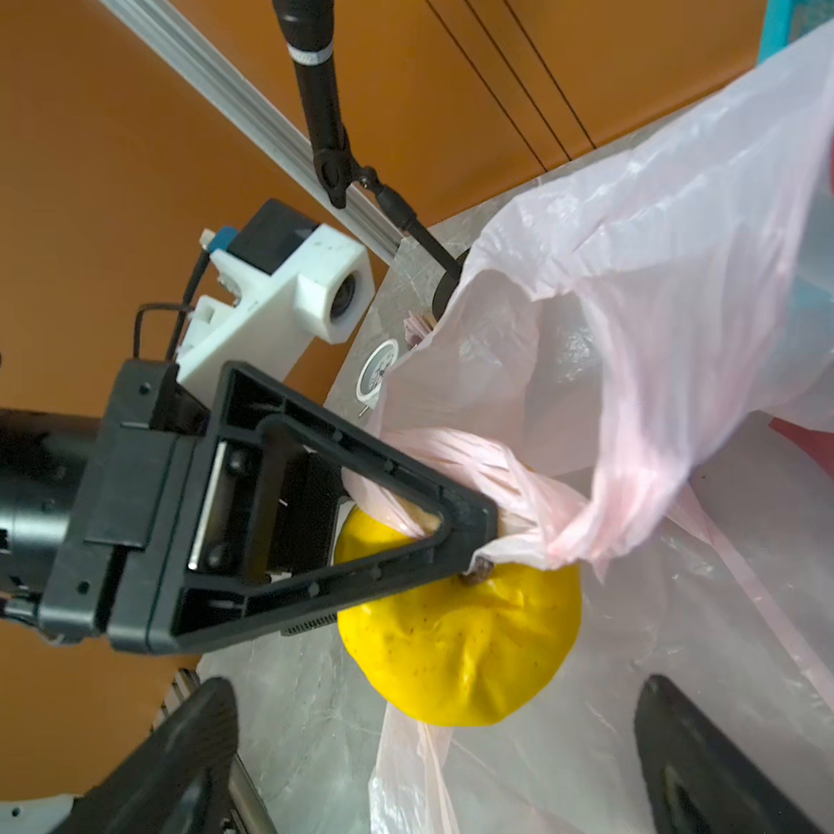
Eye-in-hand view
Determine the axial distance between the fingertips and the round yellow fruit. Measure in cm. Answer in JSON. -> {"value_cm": 3.5}
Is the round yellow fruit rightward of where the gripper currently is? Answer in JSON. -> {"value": true}
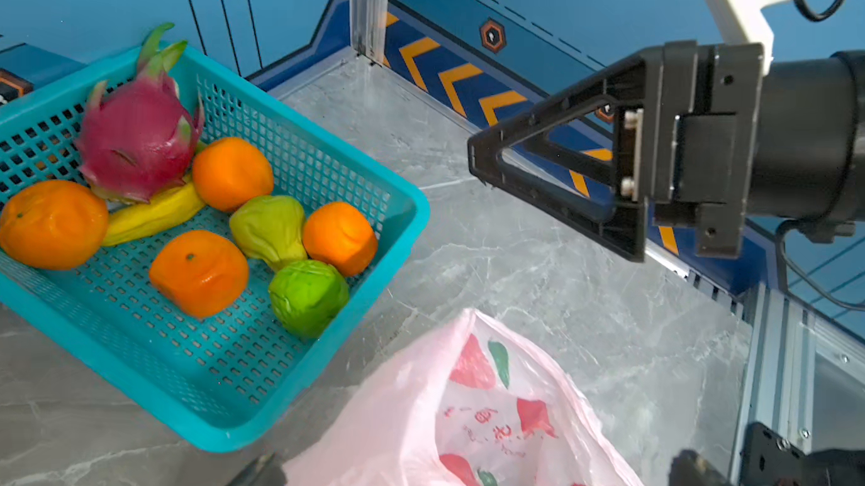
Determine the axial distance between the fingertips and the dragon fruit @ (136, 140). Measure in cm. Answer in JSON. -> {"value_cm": 31.6}
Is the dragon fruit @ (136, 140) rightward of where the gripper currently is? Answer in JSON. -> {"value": false}
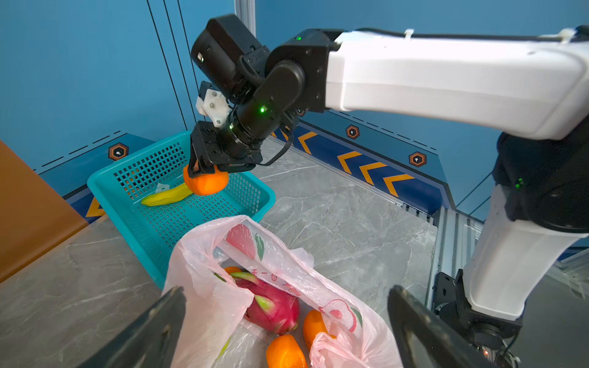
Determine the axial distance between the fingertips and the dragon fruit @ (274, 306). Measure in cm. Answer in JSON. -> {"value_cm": 15.4}
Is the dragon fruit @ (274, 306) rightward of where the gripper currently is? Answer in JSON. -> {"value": false}
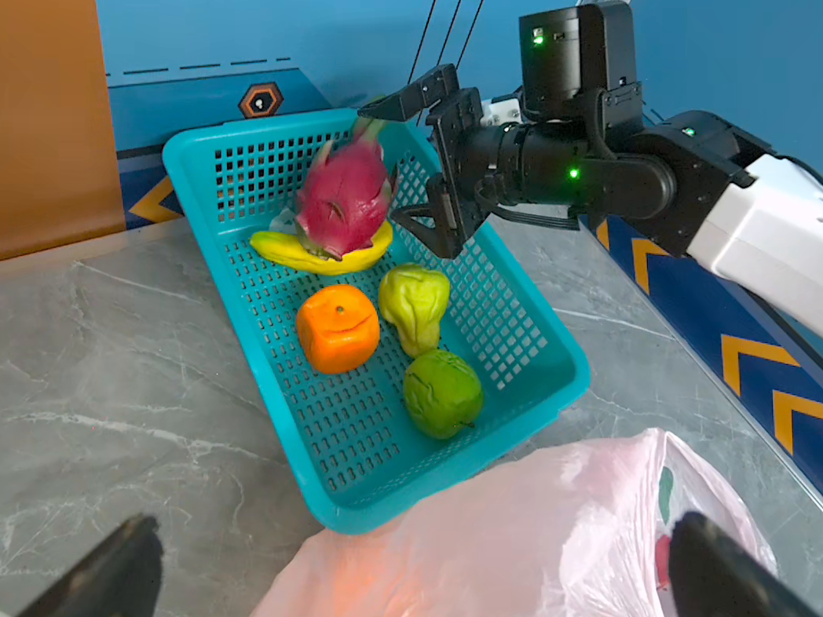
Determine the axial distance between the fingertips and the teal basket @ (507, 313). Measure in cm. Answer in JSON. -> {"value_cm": 36.5}
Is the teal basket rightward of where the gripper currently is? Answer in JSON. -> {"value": true}
